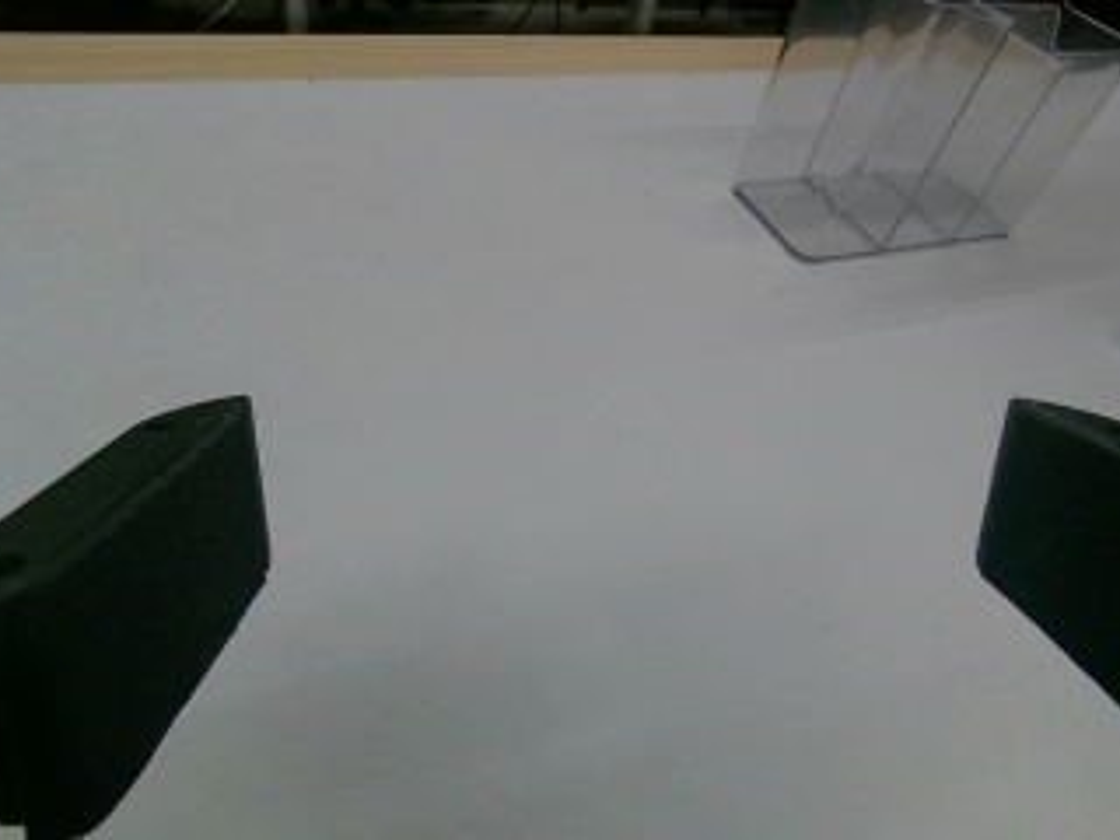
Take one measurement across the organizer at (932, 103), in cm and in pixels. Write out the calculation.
Actual size ≈ 13.9 cm
Edges: (754, 129), (1083, 129)
Size in the image = 1083 - 754 = 329 px
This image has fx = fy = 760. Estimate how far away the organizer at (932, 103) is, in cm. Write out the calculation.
Depth = focal length · actual size / size in the image = 760 · 13.9 / 329 = 32.1 cm
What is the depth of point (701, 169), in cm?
34.5
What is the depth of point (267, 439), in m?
0.204
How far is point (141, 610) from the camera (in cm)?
6.6
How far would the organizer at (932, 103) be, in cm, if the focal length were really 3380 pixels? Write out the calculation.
Depth = focal length · actual size / size in the image = 3380 · 13.9 / 329 = 142.8 cm
